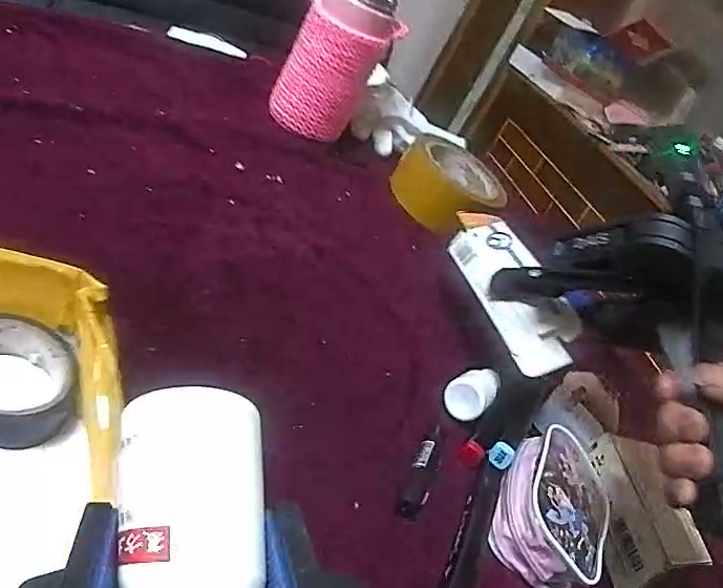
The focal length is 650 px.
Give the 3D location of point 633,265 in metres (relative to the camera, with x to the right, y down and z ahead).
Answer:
(0.145, -0.017, 0.321)

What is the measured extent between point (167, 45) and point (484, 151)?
1.086m

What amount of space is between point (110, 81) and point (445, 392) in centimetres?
37.5

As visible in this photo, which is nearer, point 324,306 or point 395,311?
point 324,306

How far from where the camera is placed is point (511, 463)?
35.0 centimetres

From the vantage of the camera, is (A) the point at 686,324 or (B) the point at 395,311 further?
(B) the point at 395,311

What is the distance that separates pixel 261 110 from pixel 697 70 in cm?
120.6

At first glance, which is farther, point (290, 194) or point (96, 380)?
point (290, 194)

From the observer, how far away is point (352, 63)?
1.866ft

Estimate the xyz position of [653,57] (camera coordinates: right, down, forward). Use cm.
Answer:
(72.3, -55.8, 135.8)

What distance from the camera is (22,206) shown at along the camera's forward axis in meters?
0.328

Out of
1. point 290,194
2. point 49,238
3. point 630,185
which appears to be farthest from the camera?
point 630,185

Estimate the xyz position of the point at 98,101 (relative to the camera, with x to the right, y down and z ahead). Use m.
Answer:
(-0.201, -0.158, 0.467)

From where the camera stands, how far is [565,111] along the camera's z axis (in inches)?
53.88

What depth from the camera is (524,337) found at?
1.312 ft

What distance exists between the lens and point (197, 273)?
14.28 inches

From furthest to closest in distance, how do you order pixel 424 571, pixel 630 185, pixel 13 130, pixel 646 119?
pixel 646 119 > pixel 630 185 > pixel 13 130 > pixel 424 571

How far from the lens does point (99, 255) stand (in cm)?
33.0

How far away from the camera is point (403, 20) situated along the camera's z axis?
1.881 meters

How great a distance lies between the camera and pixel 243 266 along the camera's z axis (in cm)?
39.3

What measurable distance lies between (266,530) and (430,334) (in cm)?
34.6

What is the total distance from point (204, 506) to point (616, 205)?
4.096 feet

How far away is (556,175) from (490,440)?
3.609 ft
